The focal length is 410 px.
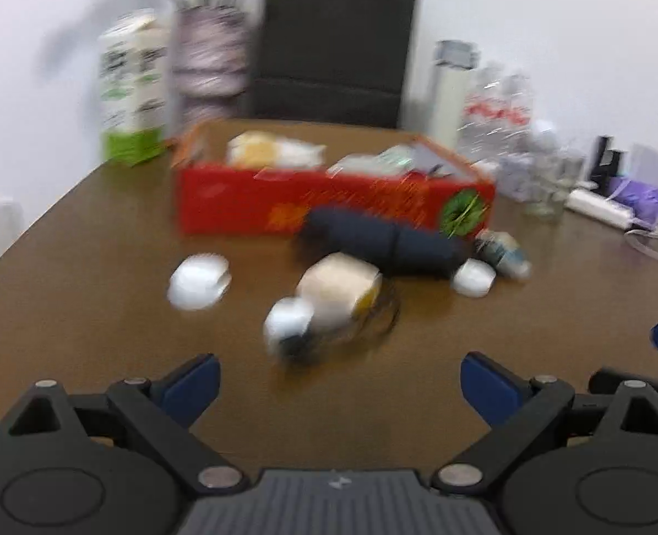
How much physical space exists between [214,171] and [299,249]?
0.106 meters

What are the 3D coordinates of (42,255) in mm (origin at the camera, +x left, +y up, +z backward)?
(266, 9, -314)

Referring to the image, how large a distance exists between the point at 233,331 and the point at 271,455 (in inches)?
4.00

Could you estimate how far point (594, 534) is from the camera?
0.040 m

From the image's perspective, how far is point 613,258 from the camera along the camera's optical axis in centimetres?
47.2

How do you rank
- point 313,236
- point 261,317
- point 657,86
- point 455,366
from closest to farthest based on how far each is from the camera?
1. point 455,366
2. point 261,317
3. point 313,236
4. point 657,86

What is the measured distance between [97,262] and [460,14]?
0.760m

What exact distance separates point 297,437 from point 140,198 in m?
0.366

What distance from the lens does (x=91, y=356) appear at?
0.227 metres

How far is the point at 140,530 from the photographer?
44mm

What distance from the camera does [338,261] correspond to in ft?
0.976

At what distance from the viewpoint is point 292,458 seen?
7.51 inches

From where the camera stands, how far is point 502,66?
2.356ft

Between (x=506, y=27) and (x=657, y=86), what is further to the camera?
(x=657, y=86)

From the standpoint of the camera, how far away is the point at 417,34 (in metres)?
0.688

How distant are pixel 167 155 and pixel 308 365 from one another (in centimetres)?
49.0

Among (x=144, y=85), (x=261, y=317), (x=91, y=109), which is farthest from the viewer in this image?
(x=91, y=109)

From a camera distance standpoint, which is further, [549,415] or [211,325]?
[211,325]

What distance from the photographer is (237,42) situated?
0.577 metres

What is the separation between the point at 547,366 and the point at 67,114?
0.897 m

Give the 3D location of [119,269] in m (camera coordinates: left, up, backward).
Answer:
(0.177, -0.003, -0.316)

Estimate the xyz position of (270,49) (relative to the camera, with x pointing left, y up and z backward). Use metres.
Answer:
(0.096, 0.346, -0.585)
